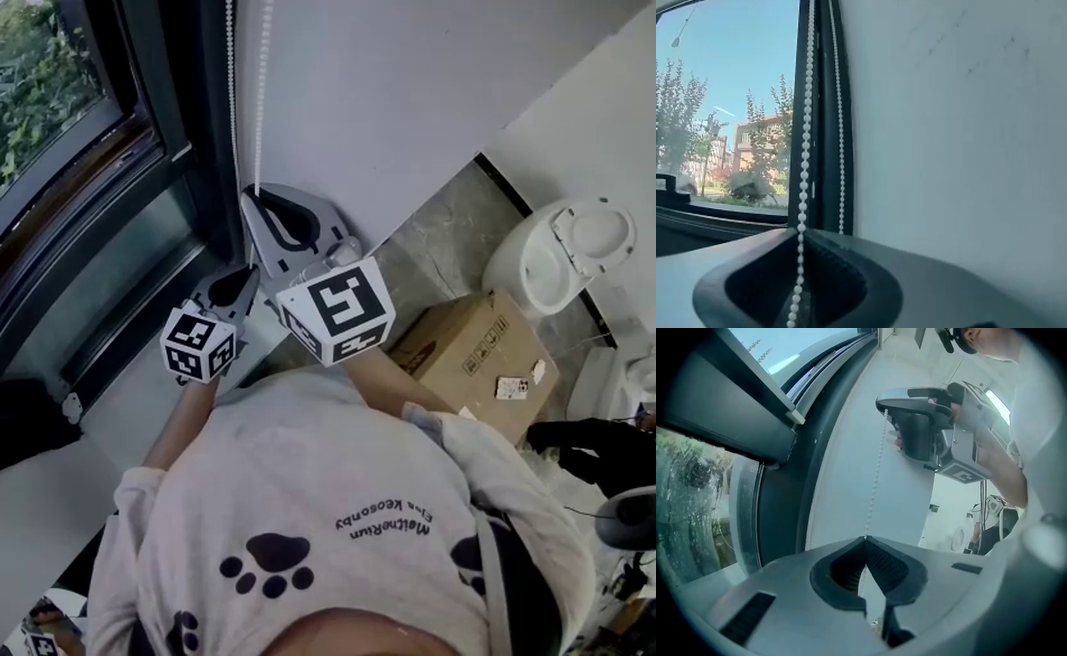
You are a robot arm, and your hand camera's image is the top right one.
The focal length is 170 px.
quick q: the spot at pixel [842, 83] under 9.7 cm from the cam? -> No
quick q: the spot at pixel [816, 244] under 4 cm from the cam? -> No
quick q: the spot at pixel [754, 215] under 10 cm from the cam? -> No
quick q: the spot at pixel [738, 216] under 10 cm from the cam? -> No
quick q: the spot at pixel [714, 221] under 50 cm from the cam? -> Yes
